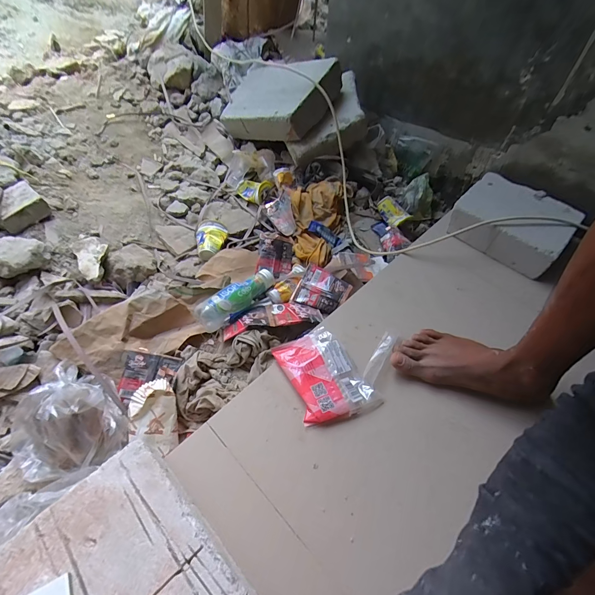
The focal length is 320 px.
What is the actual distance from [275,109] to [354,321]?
56.2cm

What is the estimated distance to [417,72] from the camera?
0.747m

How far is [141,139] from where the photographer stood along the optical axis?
0.944 meters

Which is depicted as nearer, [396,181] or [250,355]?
[250,355]

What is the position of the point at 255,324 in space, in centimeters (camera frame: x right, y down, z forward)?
(-7.9, 5.2, 61.0)

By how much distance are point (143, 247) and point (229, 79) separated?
0.595 meters

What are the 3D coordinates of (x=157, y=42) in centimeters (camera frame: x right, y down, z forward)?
(-46.7, -85.1, 107.7)

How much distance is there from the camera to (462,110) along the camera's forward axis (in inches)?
31.34

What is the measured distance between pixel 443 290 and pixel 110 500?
64.9 cm

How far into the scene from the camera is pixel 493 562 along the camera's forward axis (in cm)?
23.8

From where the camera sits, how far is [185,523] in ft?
1.181

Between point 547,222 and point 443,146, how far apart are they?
0.338m

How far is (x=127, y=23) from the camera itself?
1.699 metres

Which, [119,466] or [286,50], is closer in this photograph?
[119,466]

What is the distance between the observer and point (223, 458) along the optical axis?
46.7 cm

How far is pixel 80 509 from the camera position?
1.193ft

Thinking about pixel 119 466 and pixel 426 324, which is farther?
pixel 426 324

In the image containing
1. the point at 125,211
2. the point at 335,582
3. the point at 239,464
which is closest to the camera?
the point at 335,582

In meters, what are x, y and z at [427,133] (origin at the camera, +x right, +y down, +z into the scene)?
(0.353, -0.444, 0.874)

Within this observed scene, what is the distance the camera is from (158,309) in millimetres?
615

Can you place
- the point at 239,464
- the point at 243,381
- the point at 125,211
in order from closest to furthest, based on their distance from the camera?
the point at 239,464 → the point at 243,381 → the point at 125,211

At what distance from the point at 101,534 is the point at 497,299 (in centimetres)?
73.4

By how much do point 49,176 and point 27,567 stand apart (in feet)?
2.564
